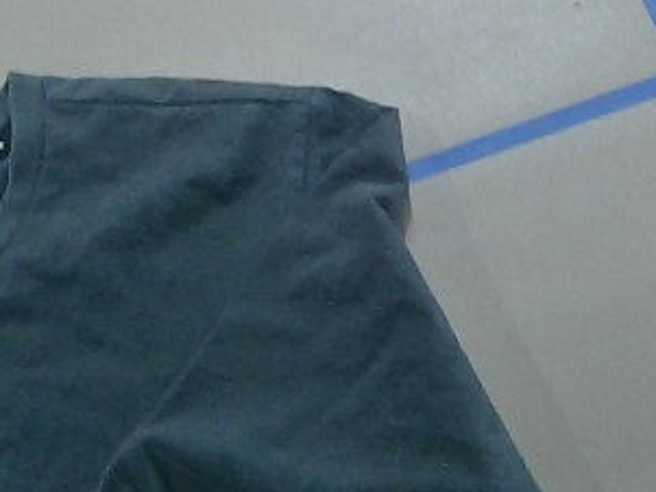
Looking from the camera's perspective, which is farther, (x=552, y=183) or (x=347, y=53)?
(x=347, y=53)

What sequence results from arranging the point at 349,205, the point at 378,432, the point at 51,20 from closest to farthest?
the point at 378,432, the point at 349,205, the point at 51,20

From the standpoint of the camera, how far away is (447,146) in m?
0.45

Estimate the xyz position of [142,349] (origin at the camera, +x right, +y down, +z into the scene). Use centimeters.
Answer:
(-7.9, 4.4, 44.0)

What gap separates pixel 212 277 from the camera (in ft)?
1.46

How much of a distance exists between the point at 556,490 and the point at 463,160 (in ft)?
0.48

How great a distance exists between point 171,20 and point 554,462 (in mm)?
275

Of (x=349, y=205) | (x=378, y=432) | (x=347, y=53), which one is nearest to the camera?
(x=378, y=432)

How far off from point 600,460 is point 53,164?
0.27m

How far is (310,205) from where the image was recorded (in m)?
0.45

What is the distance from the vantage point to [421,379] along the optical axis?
413 mm

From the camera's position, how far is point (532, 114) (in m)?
0.45

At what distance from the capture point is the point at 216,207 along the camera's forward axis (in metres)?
0.45

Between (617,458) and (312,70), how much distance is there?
22.0cm

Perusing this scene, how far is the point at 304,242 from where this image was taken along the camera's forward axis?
0.44 meters

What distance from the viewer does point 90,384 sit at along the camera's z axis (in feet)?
1.42

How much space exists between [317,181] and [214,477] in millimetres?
132

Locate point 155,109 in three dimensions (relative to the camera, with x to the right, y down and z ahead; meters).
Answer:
(-0.080, -0.064, 0.472)

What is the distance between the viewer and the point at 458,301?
16.86 inches

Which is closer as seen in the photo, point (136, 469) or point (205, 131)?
point (136, 469)

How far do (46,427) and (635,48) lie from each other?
0.990ft

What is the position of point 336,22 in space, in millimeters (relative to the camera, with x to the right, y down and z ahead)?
(4, -107, 479)

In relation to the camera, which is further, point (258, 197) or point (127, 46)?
point (127, 46)
